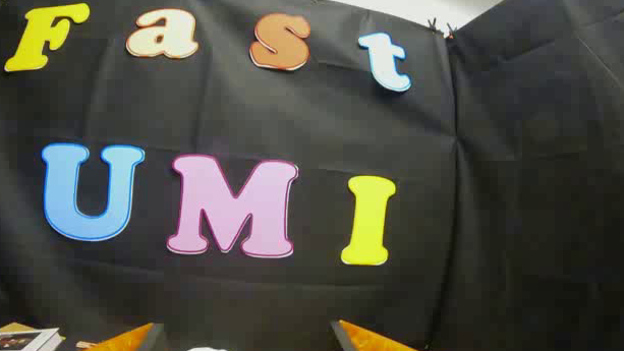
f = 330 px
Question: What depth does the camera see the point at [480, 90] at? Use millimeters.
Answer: 1243 millimeters

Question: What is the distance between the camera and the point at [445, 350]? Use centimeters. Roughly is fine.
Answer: 103 centimeters

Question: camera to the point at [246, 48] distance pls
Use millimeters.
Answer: 1051 millimeters

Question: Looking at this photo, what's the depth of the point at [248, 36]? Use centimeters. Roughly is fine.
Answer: 106 centimeters

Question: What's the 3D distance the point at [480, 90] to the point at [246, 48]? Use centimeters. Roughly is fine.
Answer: 96 centimeters

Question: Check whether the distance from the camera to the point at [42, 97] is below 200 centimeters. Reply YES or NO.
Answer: YES

